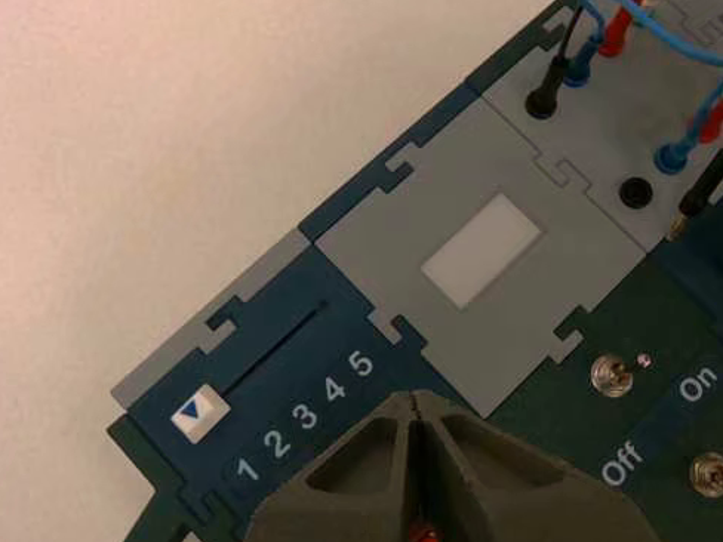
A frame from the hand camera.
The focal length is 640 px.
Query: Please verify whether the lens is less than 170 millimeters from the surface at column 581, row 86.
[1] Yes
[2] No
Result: [2]
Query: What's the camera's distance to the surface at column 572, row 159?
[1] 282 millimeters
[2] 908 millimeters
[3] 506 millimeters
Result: [1]
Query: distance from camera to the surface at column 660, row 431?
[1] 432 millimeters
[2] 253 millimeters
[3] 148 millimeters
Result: [2]
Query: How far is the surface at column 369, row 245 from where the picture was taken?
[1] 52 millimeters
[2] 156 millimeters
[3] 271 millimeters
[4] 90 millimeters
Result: [3]
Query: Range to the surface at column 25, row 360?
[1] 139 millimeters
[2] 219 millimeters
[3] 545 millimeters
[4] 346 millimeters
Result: [4]
